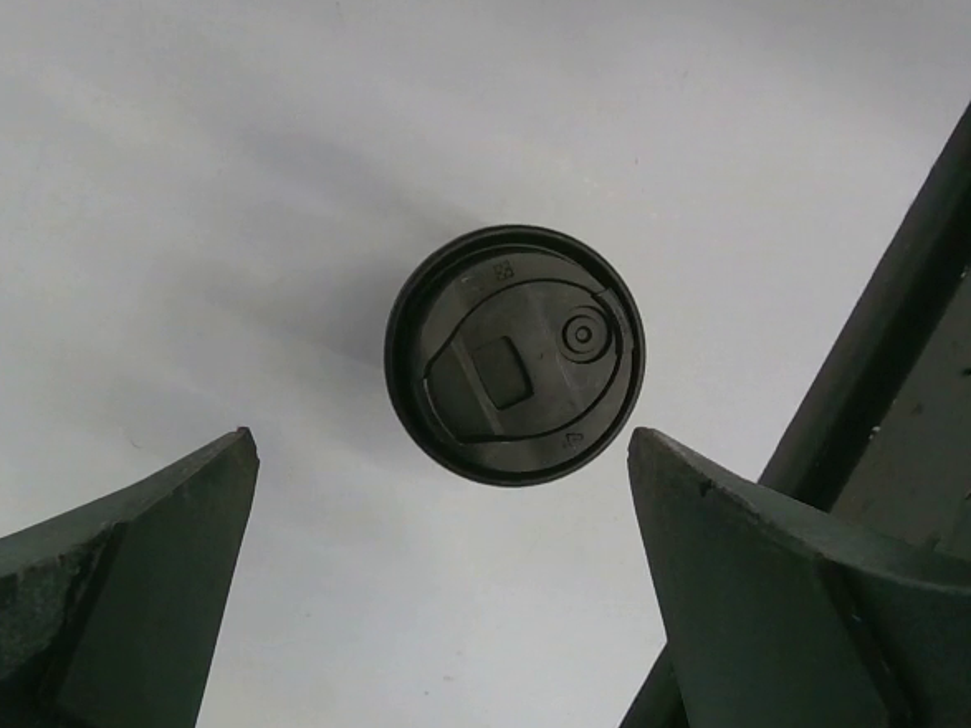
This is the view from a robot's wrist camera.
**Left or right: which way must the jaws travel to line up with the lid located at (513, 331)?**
right

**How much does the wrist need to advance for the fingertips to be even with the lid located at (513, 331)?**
Still 6 cm.

